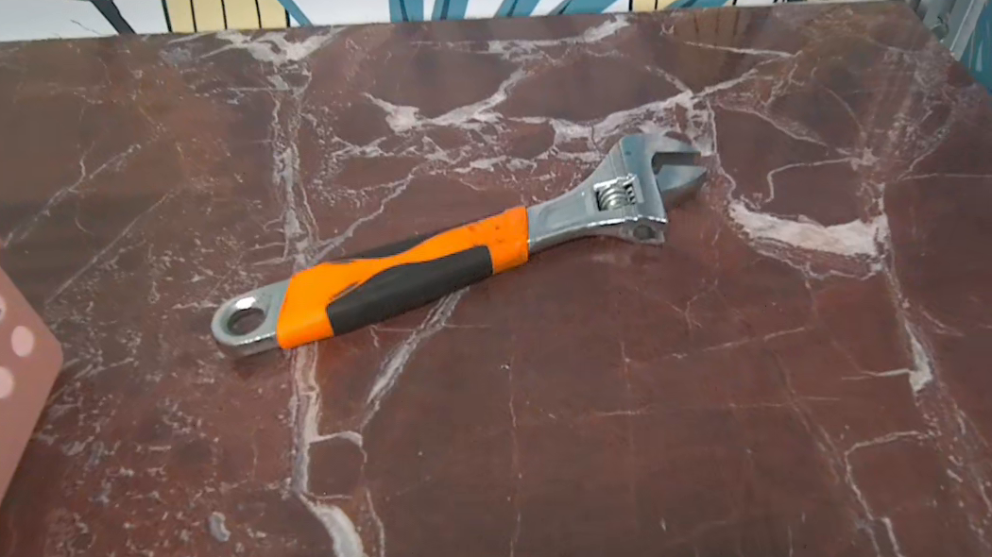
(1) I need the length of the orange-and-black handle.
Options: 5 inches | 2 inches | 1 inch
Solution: 5 inches
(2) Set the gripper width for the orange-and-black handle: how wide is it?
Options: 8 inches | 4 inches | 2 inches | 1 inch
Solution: 1 inch
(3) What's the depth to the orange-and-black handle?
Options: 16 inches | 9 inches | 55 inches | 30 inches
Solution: 9 inches
